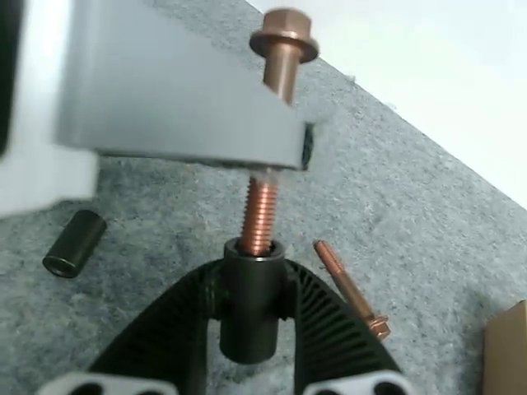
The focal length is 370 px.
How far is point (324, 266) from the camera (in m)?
0.25
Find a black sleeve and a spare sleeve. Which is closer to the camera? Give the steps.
Black sleeve: pixel (251, 305), depth ≈ 11.4 cm
Spare sleeve: pixel (75, 242), depth ≈ 19.1 cm
Compare the depths: 11.4 < 19.1
Closer: black sleeve
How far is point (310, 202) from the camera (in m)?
0.29
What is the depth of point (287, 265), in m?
0.12
